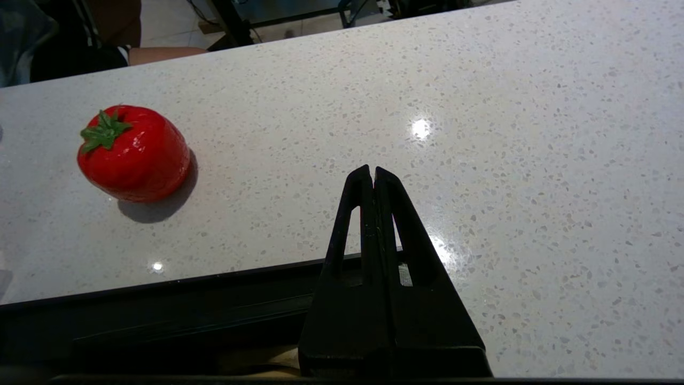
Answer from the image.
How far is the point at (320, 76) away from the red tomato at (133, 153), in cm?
distance from the point at (320, 76) to the red tomato at (133, 153) is roughly 16.8 cm
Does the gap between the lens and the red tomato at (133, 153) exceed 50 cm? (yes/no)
No.
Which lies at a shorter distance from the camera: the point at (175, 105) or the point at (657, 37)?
In the depth comparison of the point at (175, 105) and the point at (657, 37), the closer one is the point at (657, 37).
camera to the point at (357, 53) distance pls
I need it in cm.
The distance between the camera and the point at (357, 53) comes out to 32.0 cm.
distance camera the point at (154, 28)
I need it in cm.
From the viewpoint of this photo, the point at (154, 28) is 174.7 cm away.
